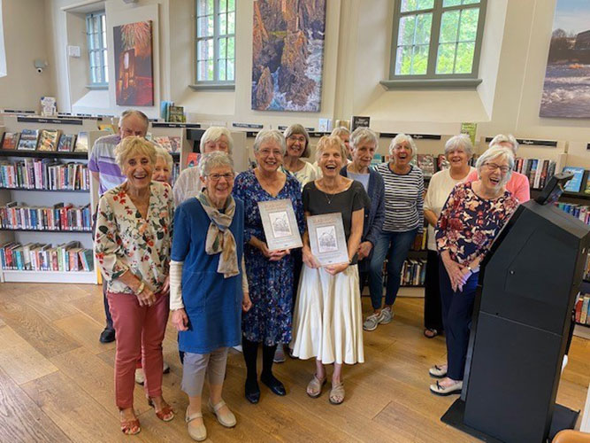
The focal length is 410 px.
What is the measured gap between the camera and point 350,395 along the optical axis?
8.22 ft

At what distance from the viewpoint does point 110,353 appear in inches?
111

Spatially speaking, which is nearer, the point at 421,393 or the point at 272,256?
the point at 272,256

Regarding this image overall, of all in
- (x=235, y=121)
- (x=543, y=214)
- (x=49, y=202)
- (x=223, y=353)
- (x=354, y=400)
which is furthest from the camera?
(x=235, y=121)

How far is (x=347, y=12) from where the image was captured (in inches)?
215

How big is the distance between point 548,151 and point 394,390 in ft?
9.10

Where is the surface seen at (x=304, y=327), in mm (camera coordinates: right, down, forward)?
(56, 609, 2354)

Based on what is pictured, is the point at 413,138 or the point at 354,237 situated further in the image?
the point at 413,138

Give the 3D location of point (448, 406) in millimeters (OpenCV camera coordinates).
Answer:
(922, 1104, 2445)

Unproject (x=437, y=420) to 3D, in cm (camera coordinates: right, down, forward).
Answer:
(81, 112, 231)

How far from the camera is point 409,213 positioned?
326 cm

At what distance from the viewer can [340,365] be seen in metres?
2.42

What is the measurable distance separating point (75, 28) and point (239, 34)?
5.59 metres

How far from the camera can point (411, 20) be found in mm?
5602

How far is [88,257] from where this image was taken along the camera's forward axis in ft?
13.1

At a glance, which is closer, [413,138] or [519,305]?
[519,305]

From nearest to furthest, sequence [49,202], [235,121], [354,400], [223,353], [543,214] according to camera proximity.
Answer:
[543,214], [223,353], [354,400], [49,202], [235,121]

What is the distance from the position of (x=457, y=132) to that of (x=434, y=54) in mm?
1685

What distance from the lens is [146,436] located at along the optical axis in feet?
6.84

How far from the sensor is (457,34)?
530 centimetres

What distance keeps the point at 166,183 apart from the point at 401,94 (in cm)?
442

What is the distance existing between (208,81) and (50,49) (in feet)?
16.5

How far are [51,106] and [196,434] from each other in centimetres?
1034
